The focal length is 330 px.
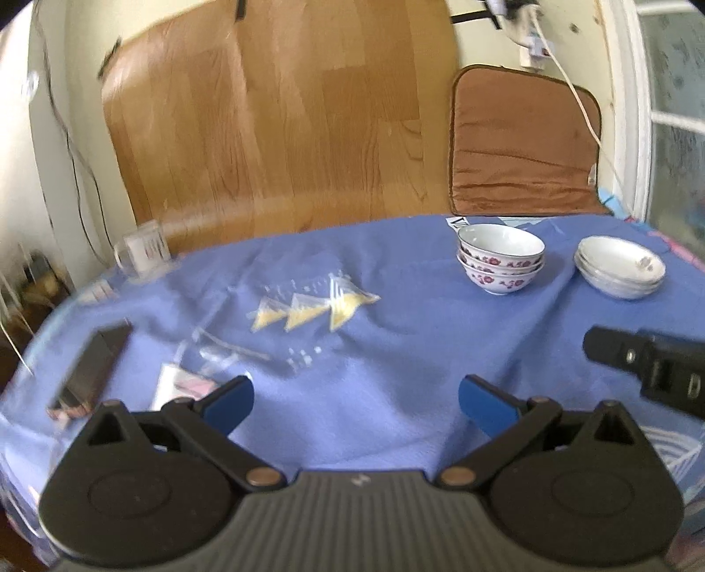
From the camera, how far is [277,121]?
0.56 metres

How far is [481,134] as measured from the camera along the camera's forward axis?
55.6cm

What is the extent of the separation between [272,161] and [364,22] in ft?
1.12

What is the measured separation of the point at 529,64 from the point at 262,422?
2.395 ft

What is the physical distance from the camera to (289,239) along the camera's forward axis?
57.2cm

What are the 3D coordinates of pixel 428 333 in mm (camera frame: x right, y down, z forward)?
(59, 27, 284)

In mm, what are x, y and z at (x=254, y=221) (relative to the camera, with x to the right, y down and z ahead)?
(-224, -169, 649)

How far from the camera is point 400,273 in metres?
0.39

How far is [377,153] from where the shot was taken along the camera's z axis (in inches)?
23.55

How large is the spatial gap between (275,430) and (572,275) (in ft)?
1.08

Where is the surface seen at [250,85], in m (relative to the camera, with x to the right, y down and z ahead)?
(-0.216, -0.426, 0.514)

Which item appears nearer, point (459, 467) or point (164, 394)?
point (459, 467)

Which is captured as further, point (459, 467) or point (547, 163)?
point (547, 163)

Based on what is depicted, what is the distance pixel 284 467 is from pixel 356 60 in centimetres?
64.1

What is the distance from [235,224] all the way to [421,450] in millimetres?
617

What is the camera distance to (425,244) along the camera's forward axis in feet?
1.53

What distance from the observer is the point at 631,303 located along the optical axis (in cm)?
26.6

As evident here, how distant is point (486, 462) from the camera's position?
0.06m

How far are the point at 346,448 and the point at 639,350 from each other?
17.4 centimetres

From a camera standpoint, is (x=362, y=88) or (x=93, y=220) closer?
(x=362, y=88)

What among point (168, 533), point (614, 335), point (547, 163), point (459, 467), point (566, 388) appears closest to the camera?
point (168, 533)

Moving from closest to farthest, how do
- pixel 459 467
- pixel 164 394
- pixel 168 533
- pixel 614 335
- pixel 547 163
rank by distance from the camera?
pixel 168 533, pixel 459 467, pixel 614 335, pixel 164 394, pixel 547 163

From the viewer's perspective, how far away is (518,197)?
0.60 m
